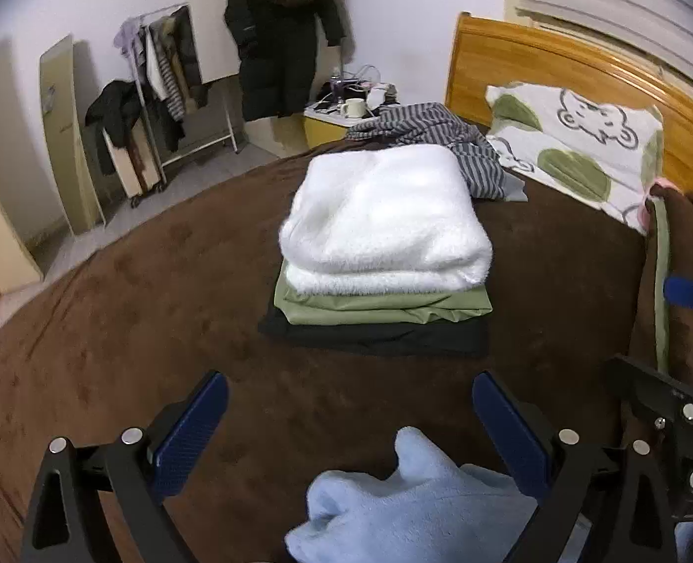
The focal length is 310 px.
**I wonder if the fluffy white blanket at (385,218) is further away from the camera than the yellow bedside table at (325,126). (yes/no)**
No.

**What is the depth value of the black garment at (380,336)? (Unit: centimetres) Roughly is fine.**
40 cm.

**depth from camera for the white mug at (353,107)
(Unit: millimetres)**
1336 mm.

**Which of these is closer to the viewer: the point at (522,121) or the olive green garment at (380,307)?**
The olive green garment at (380,307).

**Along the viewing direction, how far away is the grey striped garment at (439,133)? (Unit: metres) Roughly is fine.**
0.74 m.

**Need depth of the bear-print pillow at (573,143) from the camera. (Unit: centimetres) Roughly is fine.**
66 cm.

